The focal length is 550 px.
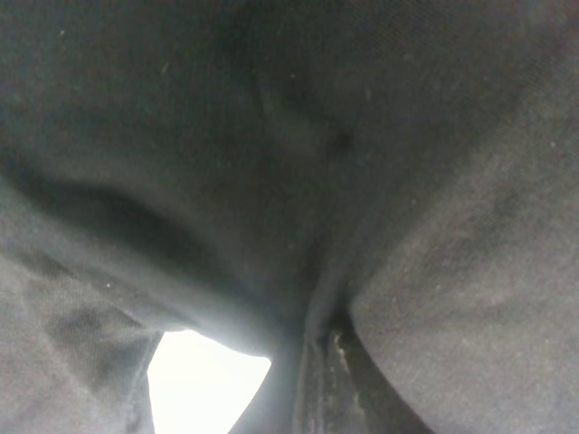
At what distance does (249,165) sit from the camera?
0.110m

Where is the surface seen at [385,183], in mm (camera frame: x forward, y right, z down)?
(109, 18, -7)

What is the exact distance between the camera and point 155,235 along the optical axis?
11.7cm

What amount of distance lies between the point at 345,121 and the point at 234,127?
0.021m

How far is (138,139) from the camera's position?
4.29 inches

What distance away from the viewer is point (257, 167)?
110 millimetres

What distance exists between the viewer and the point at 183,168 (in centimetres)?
11.1

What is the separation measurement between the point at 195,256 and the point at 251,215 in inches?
0.62

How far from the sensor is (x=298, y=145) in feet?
0.350

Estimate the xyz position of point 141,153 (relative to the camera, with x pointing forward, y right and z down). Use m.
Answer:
(0.110, -0.031, -0.013)

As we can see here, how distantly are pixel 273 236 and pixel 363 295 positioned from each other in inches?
0.90

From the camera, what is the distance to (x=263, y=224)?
0.114m

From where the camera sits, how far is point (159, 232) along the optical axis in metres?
0.117

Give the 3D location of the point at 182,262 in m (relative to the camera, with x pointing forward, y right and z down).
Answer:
(0.119, -0.024, 0.009)

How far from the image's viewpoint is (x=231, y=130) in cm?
10.7
